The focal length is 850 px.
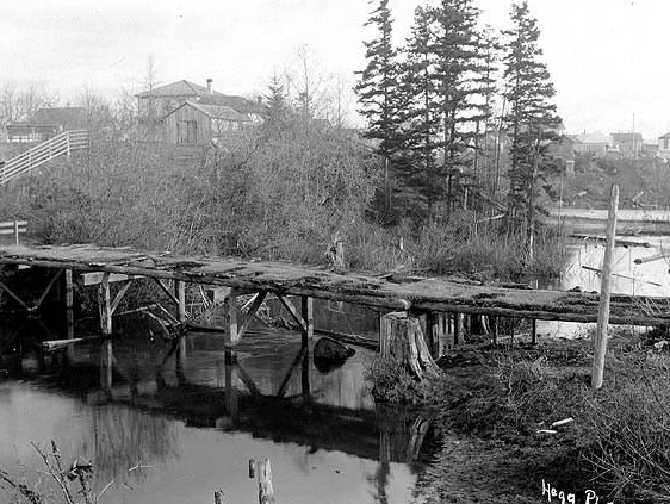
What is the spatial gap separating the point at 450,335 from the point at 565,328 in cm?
362

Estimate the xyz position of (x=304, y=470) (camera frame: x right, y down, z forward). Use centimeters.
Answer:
(-43, 307, 1195)

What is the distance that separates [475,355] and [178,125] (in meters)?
34.0

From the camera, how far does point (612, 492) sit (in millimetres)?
9732

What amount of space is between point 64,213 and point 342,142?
47.4ft

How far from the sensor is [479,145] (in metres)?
45.2

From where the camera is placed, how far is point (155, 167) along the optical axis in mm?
30935

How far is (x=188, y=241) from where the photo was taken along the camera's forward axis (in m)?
28.6

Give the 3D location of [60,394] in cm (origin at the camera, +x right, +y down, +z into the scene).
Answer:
(-519, 270, 1616)

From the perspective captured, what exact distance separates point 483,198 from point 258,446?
28557 millimetres

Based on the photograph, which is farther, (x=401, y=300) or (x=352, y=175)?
(x=352, y=175)

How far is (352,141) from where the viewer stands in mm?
38950

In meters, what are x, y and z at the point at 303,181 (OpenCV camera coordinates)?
(-1.27, -2.83, 34.29)

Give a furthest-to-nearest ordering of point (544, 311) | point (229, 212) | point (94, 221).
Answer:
point (229, 212) > point (94, 221) > point (544, 311)

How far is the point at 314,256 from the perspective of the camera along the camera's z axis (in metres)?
31.2

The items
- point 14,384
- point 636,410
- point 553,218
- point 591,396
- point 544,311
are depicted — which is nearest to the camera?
point 636,410

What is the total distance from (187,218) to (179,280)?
10.8 m

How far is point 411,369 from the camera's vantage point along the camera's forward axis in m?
14.9

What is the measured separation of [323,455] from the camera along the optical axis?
12595 millimetres

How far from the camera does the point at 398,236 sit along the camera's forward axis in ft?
119

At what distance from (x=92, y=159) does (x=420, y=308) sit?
60.3 ft

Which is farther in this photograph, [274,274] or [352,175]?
[352,175]

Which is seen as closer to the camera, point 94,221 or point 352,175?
point 94,221
